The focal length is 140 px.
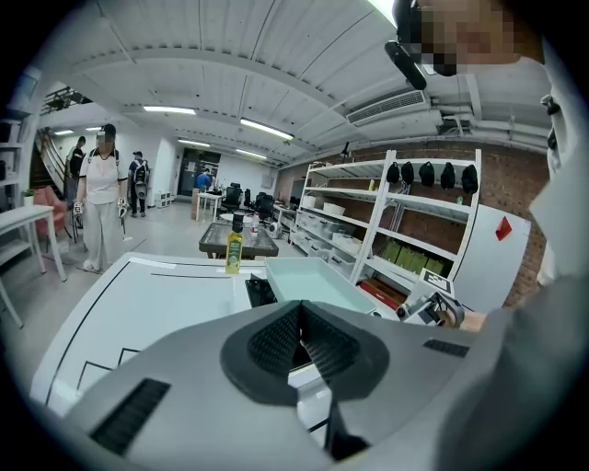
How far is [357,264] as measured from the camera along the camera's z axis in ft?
5.747

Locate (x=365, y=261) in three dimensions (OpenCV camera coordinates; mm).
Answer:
(893, 350, 1681)

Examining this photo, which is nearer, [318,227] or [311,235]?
[318,227]

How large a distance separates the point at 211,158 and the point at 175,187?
2058 millimetres

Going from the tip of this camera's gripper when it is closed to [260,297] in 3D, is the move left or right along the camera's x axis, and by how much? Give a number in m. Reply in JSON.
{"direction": "left", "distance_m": 0.085}

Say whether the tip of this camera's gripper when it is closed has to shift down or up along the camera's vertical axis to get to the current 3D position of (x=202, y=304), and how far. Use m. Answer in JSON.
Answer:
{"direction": "down", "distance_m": 0.119}

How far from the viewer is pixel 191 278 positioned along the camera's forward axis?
355 mm

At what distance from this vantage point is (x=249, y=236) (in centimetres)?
127.1

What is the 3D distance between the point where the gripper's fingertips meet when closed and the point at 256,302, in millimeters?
200

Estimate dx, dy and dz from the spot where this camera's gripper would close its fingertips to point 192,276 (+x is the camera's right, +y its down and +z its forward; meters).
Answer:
(-0.330, 0.076, 0.254)

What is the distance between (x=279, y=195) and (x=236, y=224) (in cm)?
559.3

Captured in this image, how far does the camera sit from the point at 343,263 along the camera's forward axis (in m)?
1.844

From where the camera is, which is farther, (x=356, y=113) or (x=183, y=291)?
(x=356, y=113)

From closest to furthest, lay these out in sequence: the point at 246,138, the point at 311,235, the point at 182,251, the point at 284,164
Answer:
the point at 182,251 < the point at 311,235 < the point at 246,138 < the point at 284,164

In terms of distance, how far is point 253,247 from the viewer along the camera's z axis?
1051 millimetres

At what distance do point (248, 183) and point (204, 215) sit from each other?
227.8 centimetres

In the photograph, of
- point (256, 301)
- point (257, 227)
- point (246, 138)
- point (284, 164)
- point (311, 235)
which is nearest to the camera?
point (256, 301)

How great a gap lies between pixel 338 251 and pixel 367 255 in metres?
0.546

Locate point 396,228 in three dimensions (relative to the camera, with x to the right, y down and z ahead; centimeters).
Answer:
(150.7, -9.4, 185.5)

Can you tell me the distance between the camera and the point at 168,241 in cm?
207.0

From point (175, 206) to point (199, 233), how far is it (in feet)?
10.093

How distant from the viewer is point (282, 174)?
5627 millimetres

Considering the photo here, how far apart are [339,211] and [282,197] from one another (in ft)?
11.525

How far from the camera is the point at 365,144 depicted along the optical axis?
233.9cm

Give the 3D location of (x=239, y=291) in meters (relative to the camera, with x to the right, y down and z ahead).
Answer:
(-0.121, 0.120, 0.271)

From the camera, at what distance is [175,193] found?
4.903m

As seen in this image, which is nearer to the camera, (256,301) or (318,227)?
(256,301)
